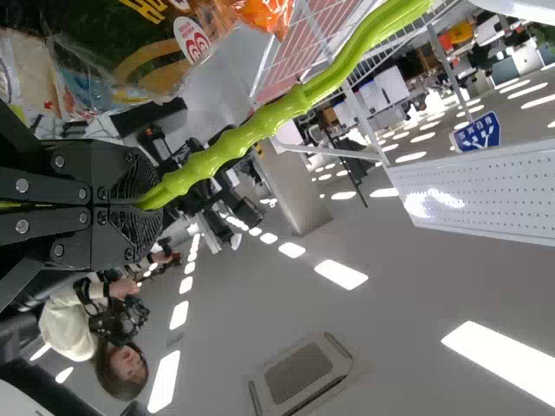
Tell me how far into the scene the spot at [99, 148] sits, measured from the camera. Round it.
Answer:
approximately 0.15 metres
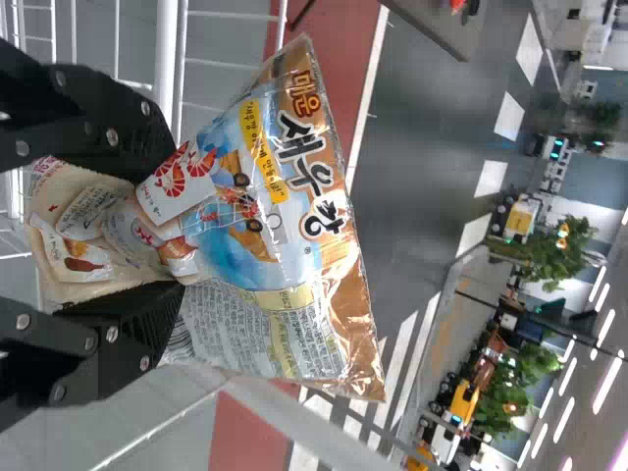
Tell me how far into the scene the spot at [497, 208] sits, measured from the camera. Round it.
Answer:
approximately 6.81 metres
